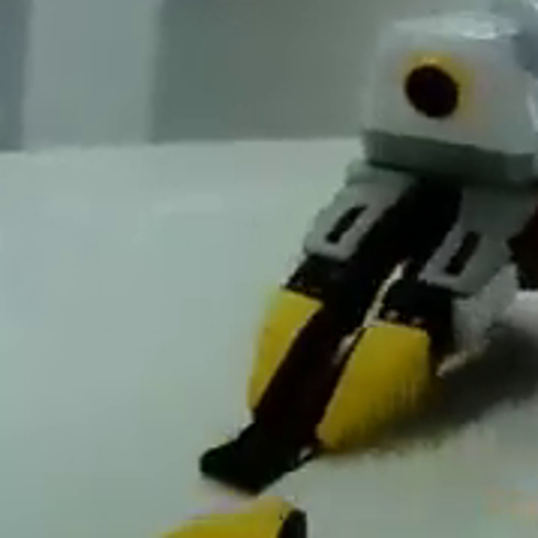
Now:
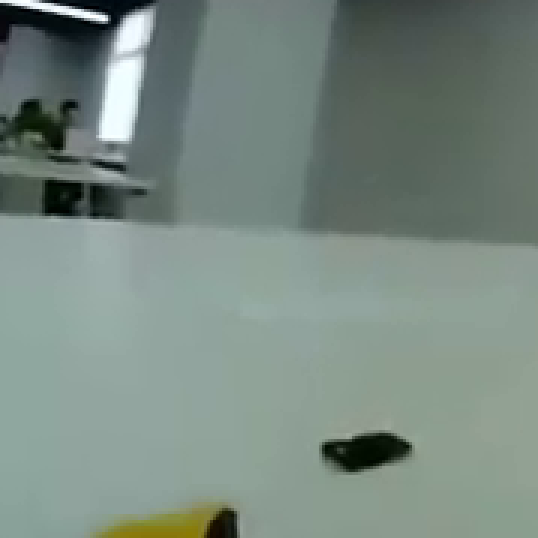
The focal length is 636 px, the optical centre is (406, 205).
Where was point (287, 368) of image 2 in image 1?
[111, 271]
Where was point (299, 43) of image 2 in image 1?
out of view
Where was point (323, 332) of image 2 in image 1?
[153, 232]
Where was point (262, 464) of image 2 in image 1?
[75, 370]
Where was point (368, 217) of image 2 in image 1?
[218, 128]
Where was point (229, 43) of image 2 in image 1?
out of view
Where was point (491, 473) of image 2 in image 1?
hidden
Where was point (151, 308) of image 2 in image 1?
out of view
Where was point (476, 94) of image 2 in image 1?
out of view
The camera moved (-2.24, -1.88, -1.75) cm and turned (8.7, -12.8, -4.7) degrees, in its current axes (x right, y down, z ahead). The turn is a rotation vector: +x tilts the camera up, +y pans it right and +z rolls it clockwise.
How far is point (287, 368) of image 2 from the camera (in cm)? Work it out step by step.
Same point in image 1: (111, 271)
Lens distortion: too large to triangulate
Estimated depth: about 35.8 cm
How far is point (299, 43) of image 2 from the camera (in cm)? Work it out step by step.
Same point in image 1: out of view, so can't triangulate
Estimated depth: about 274.8 cm
